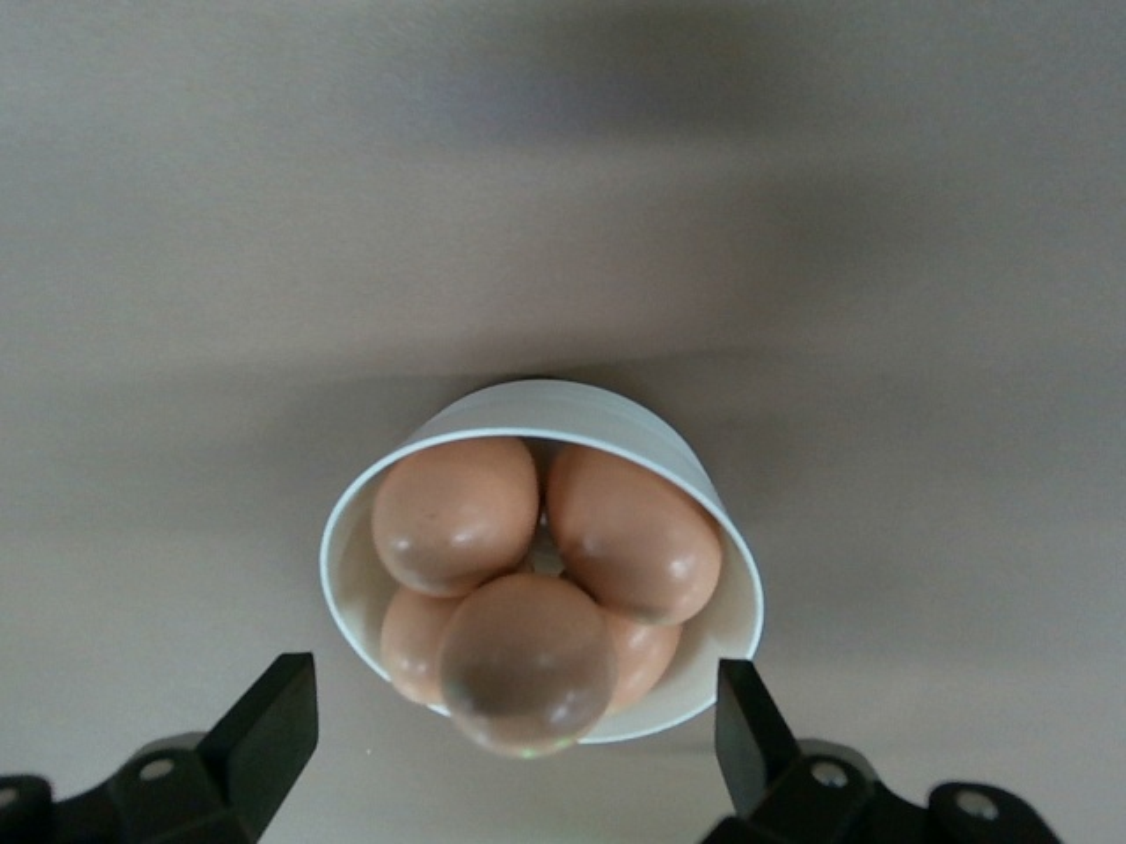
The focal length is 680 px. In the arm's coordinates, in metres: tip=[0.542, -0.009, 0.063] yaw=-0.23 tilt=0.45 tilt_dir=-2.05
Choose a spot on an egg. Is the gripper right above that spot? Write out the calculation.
Egg: at (526, 663)
Where the gripper would land: (522, 672)
Error right in the picture ≈ 0.002 m
Error up in the picture ≈ 0.011 m
Picture right, in the arm's axes = (cos(yaw), sin(yaw)) = (cos(-0.23), sin(-0.23)) = (0.974, -0.228)
Picture up, in the arm's axes = (-sin(yaw), cos(yaw)) = (0.228, 0.974)
Move = error right * picture right + error up * picture up = 0.002 * (0.974, -0.228) + 0.011 * (0.228, 0.974) = (0.004, 0.010) m
Target = tip + move = (0.542, -0.009) + (0.004, 0.010) = (0.546, 0.001) m
Length of the move = sqrt(0.004^2 + 0.010^2) = 0.011 m
Lined up (within 0.02 m)? 0.011 < 0.02, so yes
